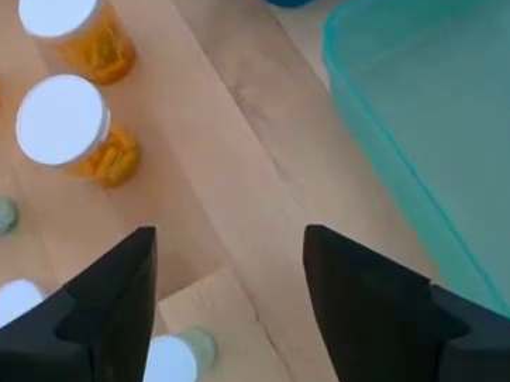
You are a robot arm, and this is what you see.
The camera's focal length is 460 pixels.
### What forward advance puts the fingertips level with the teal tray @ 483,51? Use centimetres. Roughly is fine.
15 centimetres.

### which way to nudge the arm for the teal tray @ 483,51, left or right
Right.

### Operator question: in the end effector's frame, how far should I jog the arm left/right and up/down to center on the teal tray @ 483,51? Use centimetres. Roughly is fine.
Right by 14 centimetres and up by 3 centimetres.

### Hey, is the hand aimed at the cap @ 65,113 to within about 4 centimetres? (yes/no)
No.

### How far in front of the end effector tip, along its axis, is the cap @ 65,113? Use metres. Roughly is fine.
0.10 metres.

